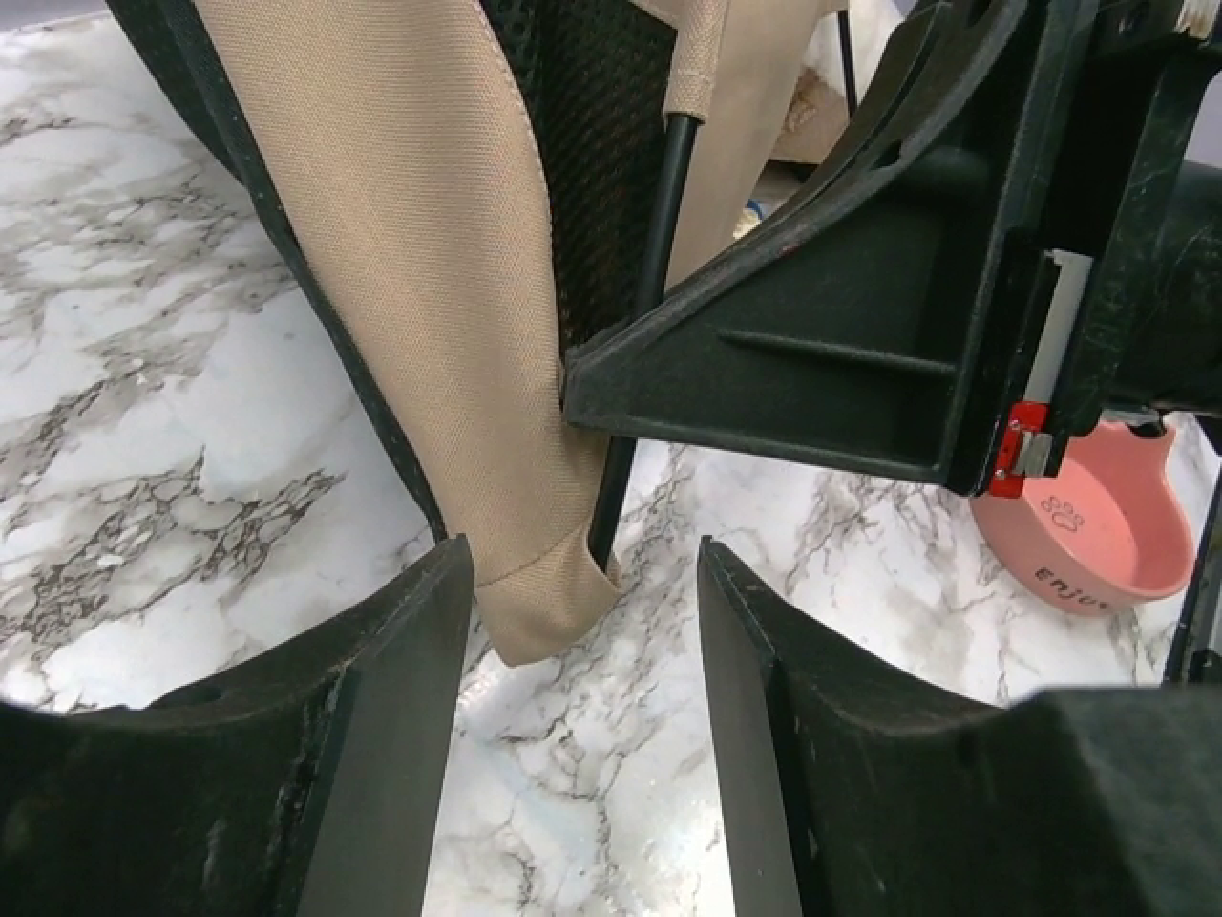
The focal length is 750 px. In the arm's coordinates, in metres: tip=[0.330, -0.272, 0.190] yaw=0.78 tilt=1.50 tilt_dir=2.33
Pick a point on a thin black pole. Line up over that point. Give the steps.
Thin black pole: at (680, 128)
Where the gripper would land: (556, 610)
Offset right in the picture: about 0.005 m
Offset up in the picture: about 0.071 m
Picture right, in the arm's axes = (cos(yaw), sin(yaw)) = (cos(0.78), sin(0.78)) = (0.711, 0.703)
Picture up, in the arm's axes = (-sin(yaw), cos(yaw)) = (-0.703, 0.711)
Move = offset right * picture right + offset up * picture up = 0.005 * (0.711, 0.703) + 0.071 * (-0.703, 0.711) = (-0.046, 0.054) m
New position = tip + move = (0.330, -0.272) + (-0.046, 0.054) = (0.284, -0.218) m
Distance to move = sqrt((-0.046)^2 + 0.054^2) = 0.071 m
Lined up before the move (within 0.02 m)? 0.071 >= 0.02, so no
